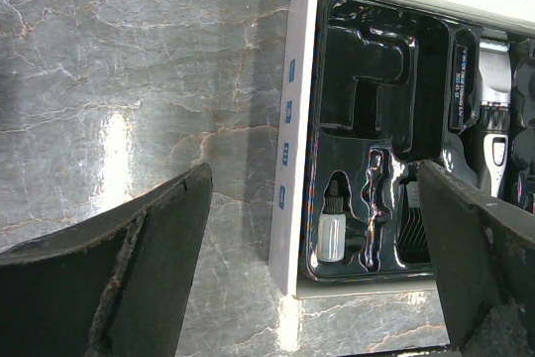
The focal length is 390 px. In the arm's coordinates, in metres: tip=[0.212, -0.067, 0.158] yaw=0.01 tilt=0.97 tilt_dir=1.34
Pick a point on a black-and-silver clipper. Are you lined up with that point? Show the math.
Black-and-silver clipper: at (491, 114)
Where the gripper would land if it went straight down: (249, 158)
Error right in the picture ≈ 0.186 m
Error up in the picture ≈ 0.034 m
Picture right, in the arm's axes = (cos(yaw), sin(yaw)) = (cos(0.01), sin(0.01)) = (1.000, 0.010)
Picture up, in the arm's axes = (-sin(yaw), cos(yaw)) = (-0.010, 1.000)
Move = error right × picture right + error up × picture up = 0.186 × (1.000, 0.010) + 0.034 × (-0.010, 1.000) = (0.186, 0.036) m
Goal = tip + move = (0.212, -0.067) + (0.186, 0.036) = (0.398, -0.031) m
Distance to move = √(0.186² + 0.036²) = 0.189 m
Lined up (within 0.02 m)? 0.189 ≥ 0.02, so no
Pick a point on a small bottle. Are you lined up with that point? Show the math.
Small bottle: at (333, 232)
Where the gripper would land if it went straight down: (249, 158)
Error right in the picture ≈ 0.048 m
Error up in the picture ≈ -0.047 m
Picture right, in the arm's axes = (cos(yaw), sin(yaw)) = (cos(0.01), sin(0.01)) = (1.000, 0.010)
Picture up, in the arm's axes = (-sin(yaw), cos(yaw)) = (-0.010, 1.000)
Move = error right × picture right + error up × picture up = 0.048 × (1.000, 0.010) + (-0.047) × (-0.010, 1.000) = (0.048, -0.047) m
Goal = tip + move = (0.212, -0.067) + (0.048, -0.047) = (0.260, -0.114) m
Distance to move = √(0.048² + (-0.047)²) = 0.067 m
Lined up (within 0.02 m)? 0.067 ≥ 0.02, so no
